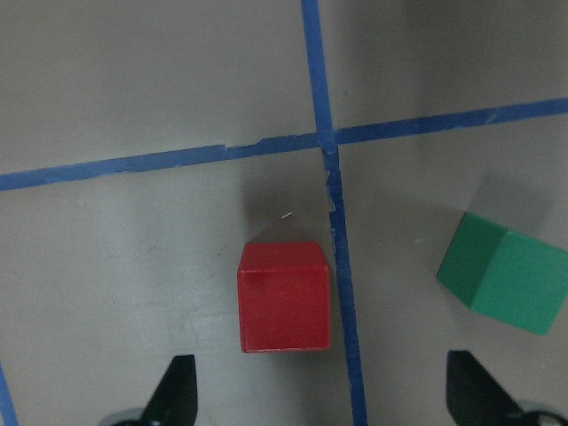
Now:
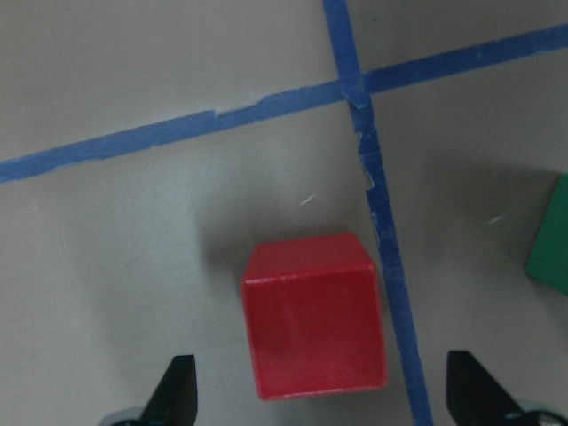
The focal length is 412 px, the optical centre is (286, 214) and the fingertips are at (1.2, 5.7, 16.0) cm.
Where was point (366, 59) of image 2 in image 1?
[337, 120]
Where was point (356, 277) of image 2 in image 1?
[315, 274]
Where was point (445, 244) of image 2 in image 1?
[382, 255]
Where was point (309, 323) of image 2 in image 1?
[280, 303]
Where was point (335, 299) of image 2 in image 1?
[299, 288]
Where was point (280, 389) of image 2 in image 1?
[257, 345]
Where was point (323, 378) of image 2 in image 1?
[287, 340]
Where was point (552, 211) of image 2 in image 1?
[457, 238]
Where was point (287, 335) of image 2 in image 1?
[264, 310]
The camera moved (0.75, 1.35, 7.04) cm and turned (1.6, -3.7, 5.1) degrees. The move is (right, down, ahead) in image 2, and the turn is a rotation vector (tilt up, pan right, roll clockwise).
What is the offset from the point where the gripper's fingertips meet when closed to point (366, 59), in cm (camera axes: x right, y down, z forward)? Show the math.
Same point in image 1: (337, 120)
Lens distortion: small
Without the rotation = (337, 120) rotated by (-1.6, 3.7, -5.1) degrees = (356, 126)
Disparity in y = 126 - 59 = 67 px
Pixels from centre = 126 - 214 = -88 px
Depth = (focal length · move down - pixels from centre · move ahead) / disparity = (412 · 1.35 - (-88) · 7.04) / 67 = (556.2 - (-619.52)) / 67 = 1175.72 / 67 = 17.5 cm
Right of the camera = (x - centre x) · depth / focal length = (366 - 286) · 17.5 / 412 = 3.4 cm
Down from the camera = (y - centre y) · depth / focal length = (59 - 214) · 17.5 / 412 = -6.6 cm
Offset = (right, down, depth) - fingertips = (3.4, -6.6, 17.5) - (1.2, 5.7, 16.0) = (2.2, -12.3, 1.5) cm
Would closing now pinch that exact spot? no
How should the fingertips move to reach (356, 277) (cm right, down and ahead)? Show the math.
Same point in image 1: (315, 274)
Lens distortion: small
Without the rotation = (315, 274) rotated by (-1.6, 3.7, -5.1) degrees = (348, 282)
Disparity in x = 348 - 356 = -8 px, too small to triangulate
Depth by eye ≈ 14.4 cm
Right of the camera = (x - centre x) · depth / focal length = (356 - 286) · 14.4 / 412 = 2.4 cm
Down from the camera = (y - centre y) · depth / focal length = (277 - 214) · 14.4 / 412 = 2.2 cm
Offset = (right, down, depth) - fingertips = (2.4, 2.2, 14.4) - (1.2, 5.7, 16.0) = (1.2, -3.5, -1.6) cm
Would closing now pinch that exact spot? no
